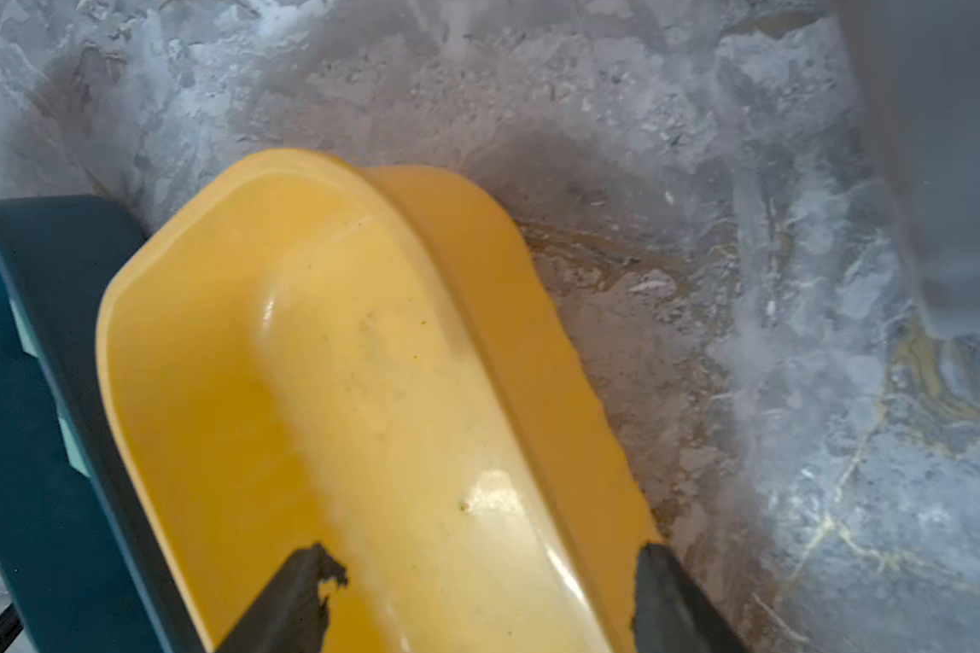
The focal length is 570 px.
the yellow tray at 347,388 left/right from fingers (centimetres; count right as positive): -5.8
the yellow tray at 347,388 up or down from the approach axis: down
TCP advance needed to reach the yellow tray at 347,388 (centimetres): 11.7
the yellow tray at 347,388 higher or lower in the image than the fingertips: higher
